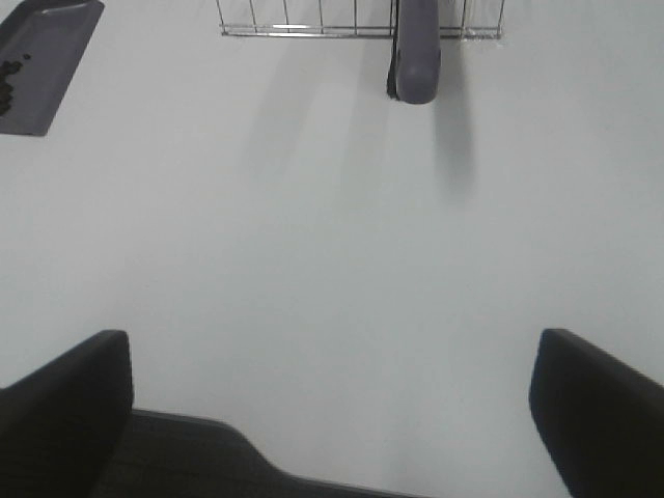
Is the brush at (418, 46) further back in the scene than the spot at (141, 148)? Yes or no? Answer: No.
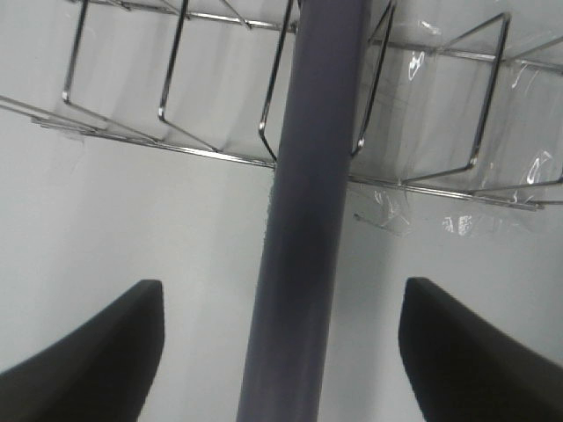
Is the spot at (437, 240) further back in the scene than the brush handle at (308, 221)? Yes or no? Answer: Yes.
